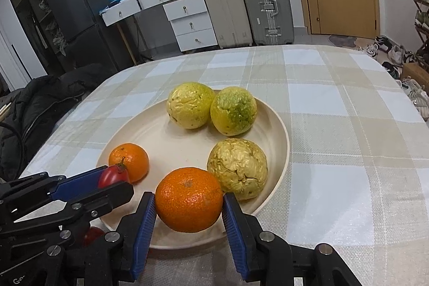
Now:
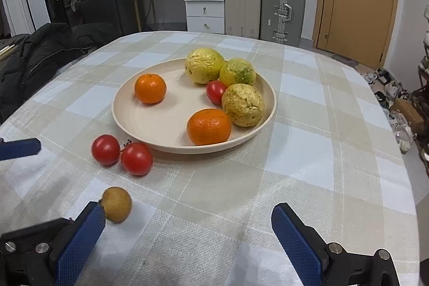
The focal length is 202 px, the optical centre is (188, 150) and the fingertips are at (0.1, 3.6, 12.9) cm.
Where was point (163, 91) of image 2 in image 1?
[145, 161]
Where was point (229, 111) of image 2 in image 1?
[220, 183]
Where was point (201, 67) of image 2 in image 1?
[185, 112]
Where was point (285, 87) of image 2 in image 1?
[295, 105]
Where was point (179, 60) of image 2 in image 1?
[164, 103]
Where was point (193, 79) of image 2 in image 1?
[181, 126]
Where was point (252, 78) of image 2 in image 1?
[252, 111]
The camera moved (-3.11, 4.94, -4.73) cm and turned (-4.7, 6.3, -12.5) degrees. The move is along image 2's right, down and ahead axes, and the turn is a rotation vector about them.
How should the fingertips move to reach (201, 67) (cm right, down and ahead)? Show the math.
In image 1: (185, 112)
Lens distortion: small
With the camera's turn undone = (185, 112) rotated by (4.7, -6.3, 12.5) degrees = (173, 92)
Shift in x = 173 - 201 = -28 px
Pixels from centre = 173 - 188 = -15 px
Depth = (focal length * move right - pixels from centre * move ahead) / shift = (202 * (-3.11) - (-15) * (-4.73)) / (-28) = (-628.22 - 70.95) / (-28) = -699.17 / (-28) = 25.0 cm
Right of the camera: about 1.6 cm
Down from the camera: about -10.8 cm
From the fingertips = (right, down, depth) - fingertips = (1.6, -10.8, 25.0) - (0.1, 3.6, 12.9) = (1.5, -14.4, 12.1) cm
If I closed now, would that point be between the fingertips? no
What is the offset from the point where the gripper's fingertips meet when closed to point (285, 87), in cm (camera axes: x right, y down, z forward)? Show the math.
In image 1: (295, 105)
Lens distortion: too large to triangulate
Depth: about 27.8 cm
Right of the camera: about 15.0 cm
Down from the camera: about -9.7 cm
From the fingertips = (right, down, depth) - fingertips = (15.0, -9.7, 27.8) - (0.1, 3.6, 12.9) = (14.9, -13.3, 14.9) cm
If I closed now, would that point be between the fingertips? no
